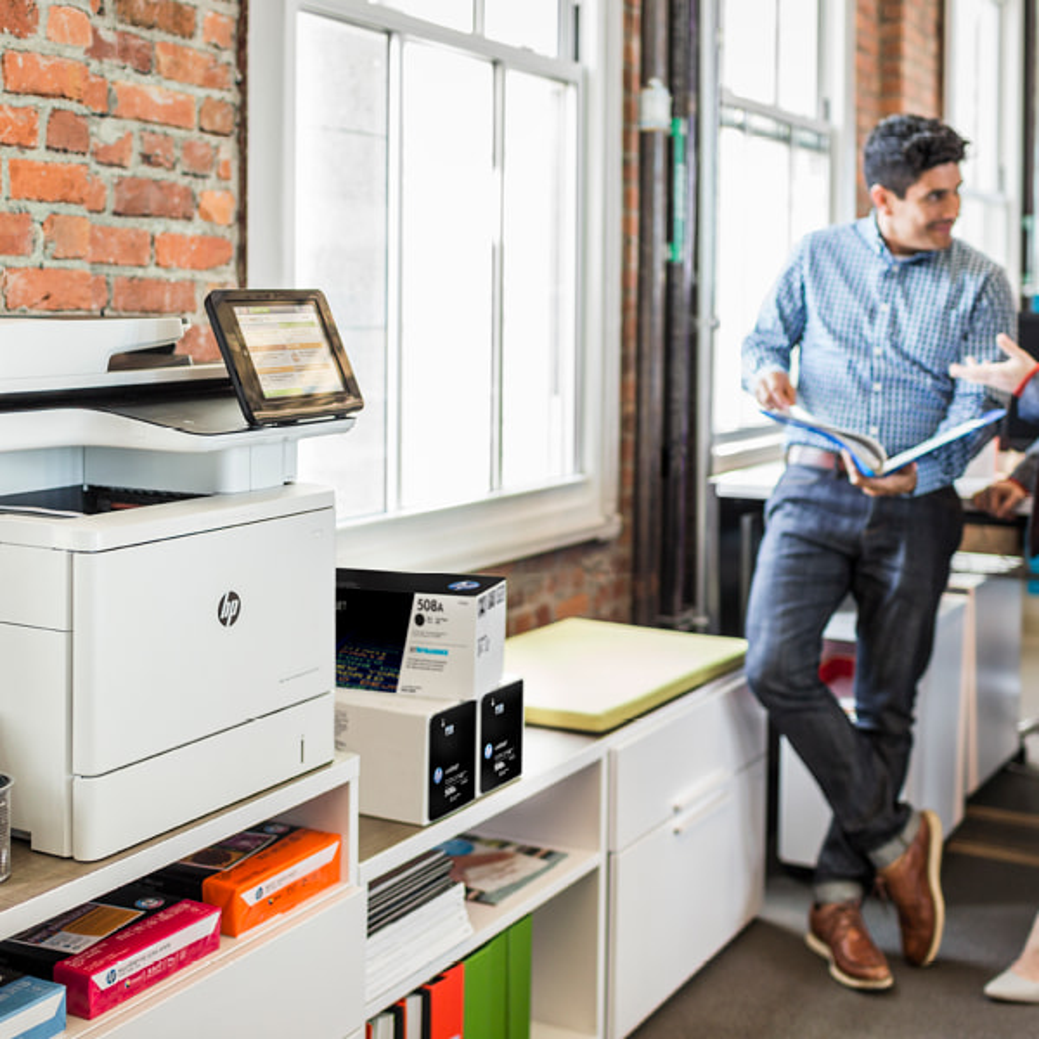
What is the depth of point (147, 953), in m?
1.73
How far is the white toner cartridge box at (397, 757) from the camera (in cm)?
232.2
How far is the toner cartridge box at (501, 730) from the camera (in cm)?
247.3
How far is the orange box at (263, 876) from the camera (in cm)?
195.8
